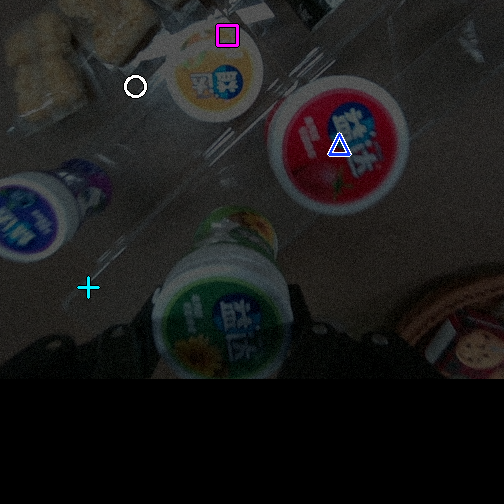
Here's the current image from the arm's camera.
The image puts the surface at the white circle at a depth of 33.6 cm.
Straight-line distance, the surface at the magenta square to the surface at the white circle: 19.8 cm.
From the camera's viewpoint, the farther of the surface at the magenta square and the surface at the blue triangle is the surface at the magenta square.
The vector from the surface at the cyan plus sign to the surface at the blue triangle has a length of 38.2 cm.
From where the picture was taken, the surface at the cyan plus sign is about 39.4 cm away.
